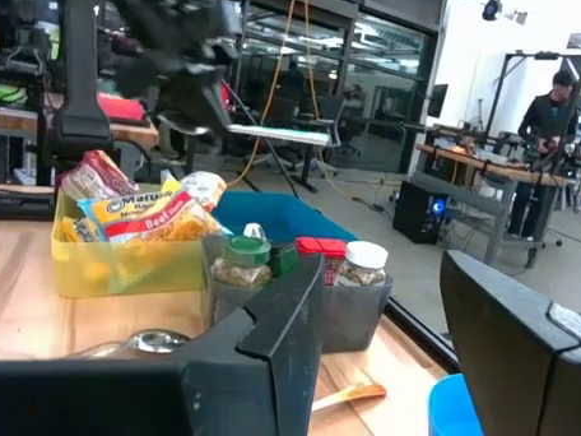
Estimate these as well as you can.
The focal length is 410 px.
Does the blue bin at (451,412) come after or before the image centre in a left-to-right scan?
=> after
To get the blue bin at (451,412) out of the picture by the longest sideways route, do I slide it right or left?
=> left
